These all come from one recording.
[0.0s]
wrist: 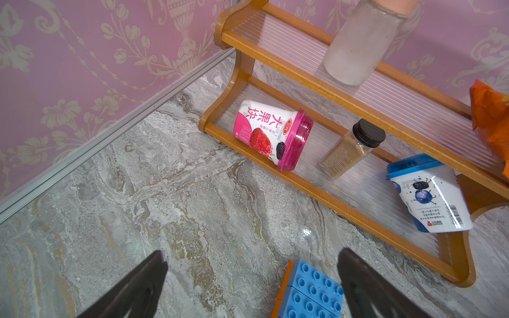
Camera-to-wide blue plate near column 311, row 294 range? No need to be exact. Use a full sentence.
The z-distance from the camera to the wide blue plate near column 311, row 294 is 8in.
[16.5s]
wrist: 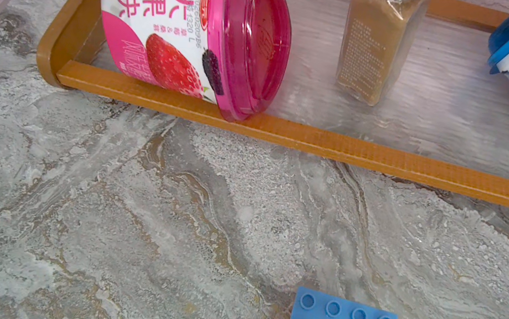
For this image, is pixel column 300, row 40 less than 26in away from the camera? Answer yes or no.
Yes.
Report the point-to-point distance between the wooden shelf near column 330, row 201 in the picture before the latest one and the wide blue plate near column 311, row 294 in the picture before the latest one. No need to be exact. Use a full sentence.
distance from the wooden shelf near column 330, row 201 in the picture before the latest one to the wide blue plate near column 311, row 294 in the picture before the latest one is roughly 5in
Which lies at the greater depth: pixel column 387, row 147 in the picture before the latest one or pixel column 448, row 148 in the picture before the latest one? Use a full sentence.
For pixel column 387, row 147 in the picture before the latest one versus pixel column 448, row 148 in the picture before the latest one, the deeper object is pixel column 387, row 147 in the picture before the latest one.
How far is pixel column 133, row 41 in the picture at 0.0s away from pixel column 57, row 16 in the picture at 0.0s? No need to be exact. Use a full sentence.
Measured in 3D, the distance from pixel column 133, row 41 in the picture at 0.0s to pixel column 57, row 16 in the picture at 0.0s is 4in.
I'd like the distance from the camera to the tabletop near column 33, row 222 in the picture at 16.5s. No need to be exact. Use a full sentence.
Looking through the camera, the tabletop near column 33, row 222 in the picture at 16.5s is about 11in away.
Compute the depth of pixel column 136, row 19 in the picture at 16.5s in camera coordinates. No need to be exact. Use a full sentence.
The depth at pixel column 136, row 19 in the picture at 16.5s is 10in.
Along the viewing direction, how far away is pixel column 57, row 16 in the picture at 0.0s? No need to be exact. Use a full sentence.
Relative to the camera, pixel column 57, row 16 in the picture at 0.0s sits at a depth of 9in.
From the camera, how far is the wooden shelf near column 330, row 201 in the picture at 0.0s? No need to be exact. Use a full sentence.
The wooden shelf near column 330, row 201 in the picture at 0.0s is at a depth of 12in.
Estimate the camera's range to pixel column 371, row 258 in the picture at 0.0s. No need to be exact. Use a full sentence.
The range from the camera to pixel column 371, row 258 in the picture at 0.0s is 11in.
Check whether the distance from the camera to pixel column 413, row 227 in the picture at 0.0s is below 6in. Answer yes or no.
No.
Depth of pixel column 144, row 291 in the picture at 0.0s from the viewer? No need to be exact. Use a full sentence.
The camera sees pixel column 144, row 291 in the picture at 0.0s at a depth of 3in.
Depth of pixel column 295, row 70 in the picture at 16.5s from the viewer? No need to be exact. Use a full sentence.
Pixel column 295, row 70 in the picture at 16.5s lies at roughly 13in from the camera.
